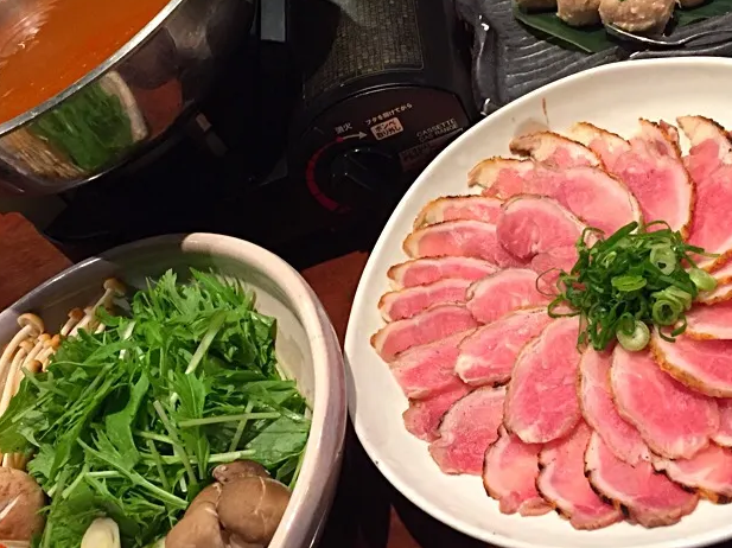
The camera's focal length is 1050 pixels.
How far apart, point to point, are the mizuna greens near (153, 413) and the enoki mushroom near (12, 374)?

The distance is about 84 millimetres.

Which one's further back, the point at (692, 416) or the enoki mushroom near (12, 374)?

the enoki mushroom near (12, 374)

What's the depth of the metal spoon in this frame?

That's 499 millimetres.

